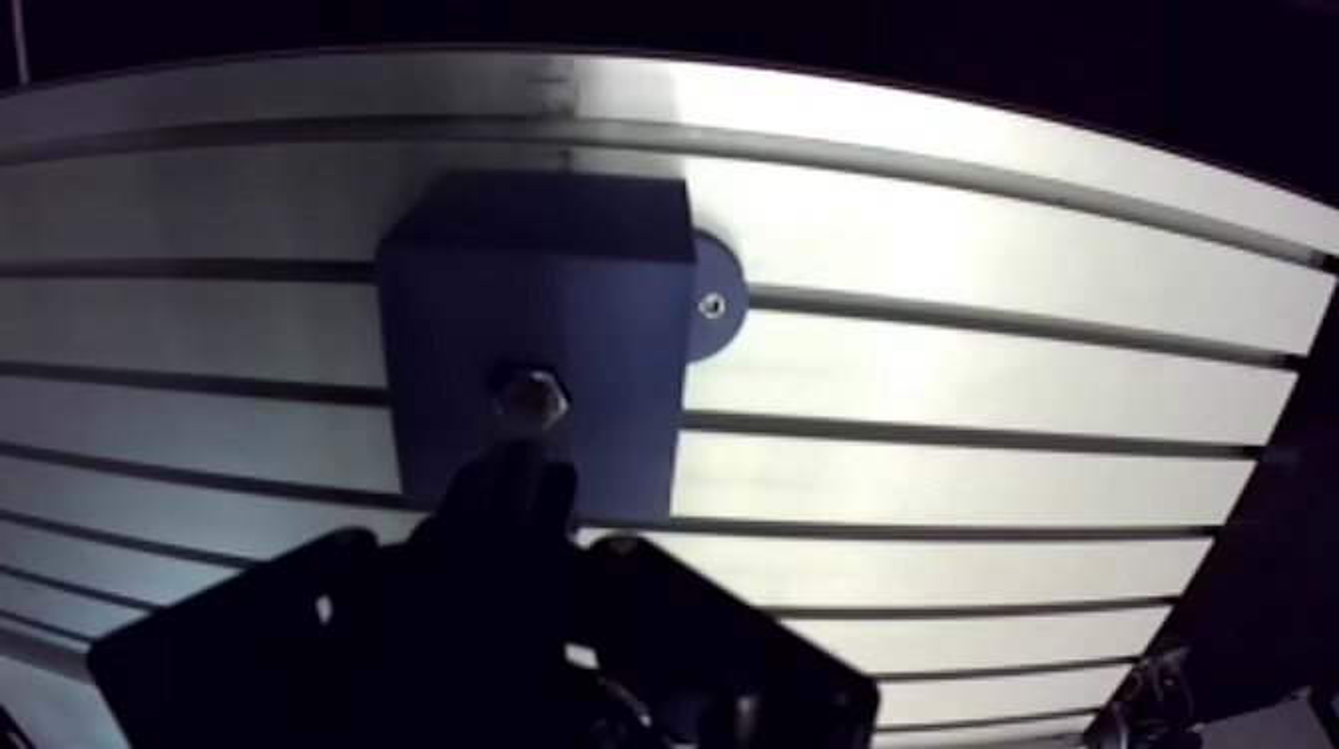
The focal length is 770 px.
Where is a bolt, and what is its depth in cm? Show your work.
Location: (533, 401)
Edge pixels: (499, 415), (561, 384)
Apparent span = √((561 - 499)² + (415 - 384)²) = 69 px
Actual span ≈ 1.7 cm
Distance = focal length × actual span / apparent span = 770 × 1.7 / 69 = 19.0 cm
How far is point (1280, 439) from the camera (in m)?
1.482
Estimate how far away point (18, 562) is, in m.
0.327
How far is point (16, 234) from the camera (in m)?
0.224
